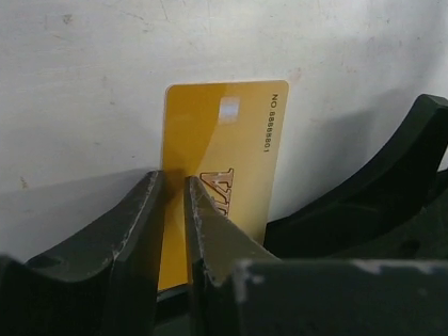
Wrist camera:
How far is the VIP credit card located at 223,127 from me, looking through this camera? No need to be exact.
158 millimeters

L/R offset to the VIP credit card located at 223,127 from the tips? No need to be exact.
right: 18 millimeters

